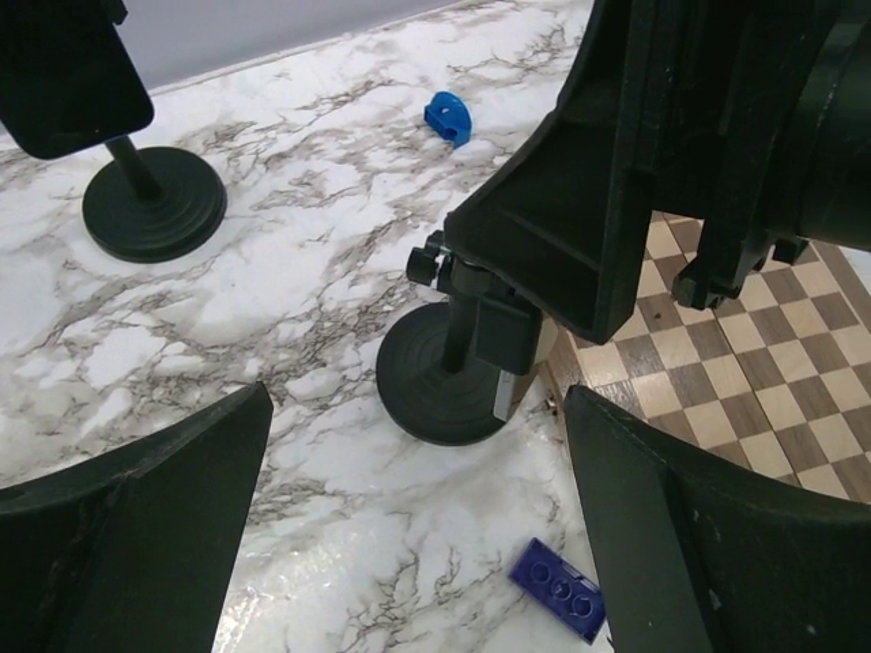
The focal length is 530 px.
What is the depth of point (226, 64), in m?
0.530
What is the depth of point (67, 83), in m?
0.275
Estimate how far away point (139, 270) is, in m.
0.426
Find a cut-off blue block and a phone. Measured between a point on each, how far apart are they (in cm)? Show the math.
Cut-off blue block: pixel (542, 574), depth: about 34.4 cm
Phone: pixel (74, 94), depth: about 27.9 cm
Offset across the image: about 38.5 cm
Depth offset = 34.4 - 27.9 = 6.5 cm
Total distance = sqrt(offset across the image^2 + depth offset^2) = sqrt(38.5^2 + 6.5^2) = 39.0 cm
